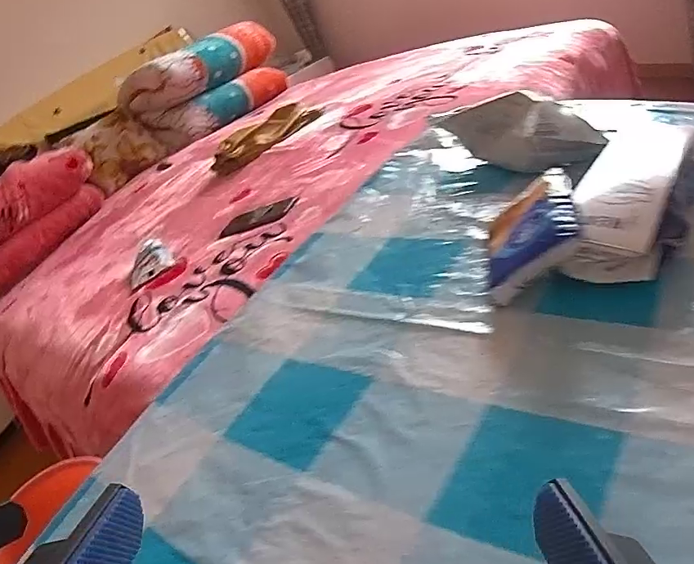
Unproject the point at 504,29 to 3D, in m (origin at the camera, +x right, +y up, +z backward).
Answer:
(0.847, 1.407, -2.415)

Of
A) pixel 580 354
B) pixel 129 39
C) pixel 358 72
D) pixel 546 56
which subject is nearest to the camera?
pixel 580 354

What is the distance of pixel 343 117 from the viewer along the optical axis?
45.56 inches

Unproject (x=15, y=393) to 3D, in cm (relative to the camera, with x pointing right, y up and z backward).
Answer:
(-81.8, -24.8, -102.5)

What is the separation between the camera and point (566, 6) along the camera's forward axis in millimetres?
2153

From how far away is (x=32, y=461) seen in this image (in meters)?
1.397

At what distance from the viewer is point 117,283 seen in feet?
2.933

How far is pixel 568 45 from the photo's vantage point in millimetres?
1099

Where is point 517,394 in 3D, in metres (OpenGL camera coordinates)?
(0.068, -0.043, -0.188)

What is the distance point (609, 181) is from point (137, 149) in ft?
6.732

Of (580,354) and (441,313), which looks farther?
(441,313)

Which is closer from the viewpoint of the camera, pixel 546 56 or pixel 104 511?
pixel 104 511

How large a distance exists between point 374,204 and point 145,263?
2.001 ft

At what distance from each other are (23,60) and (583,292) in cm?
263.0

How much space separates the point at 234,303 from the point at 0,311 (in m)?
1.157

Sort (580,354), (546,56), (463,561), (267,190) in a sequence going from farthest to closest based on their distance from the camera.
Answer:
(546,56) > (267,190) > (580,354) > (463,561)

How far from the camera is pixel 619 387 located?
0.170 m

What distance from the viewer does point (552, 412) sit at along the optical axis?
173mm

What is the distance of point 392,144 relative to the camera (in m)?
0.826

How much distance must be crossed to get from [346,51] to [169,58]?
4.756ft

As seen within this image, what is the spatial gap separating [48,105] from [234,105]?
92.6cm

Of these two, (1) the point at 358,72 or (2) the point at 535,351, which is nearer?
(2) the point at 535,351

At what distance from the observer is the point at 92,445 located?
23.88 inches
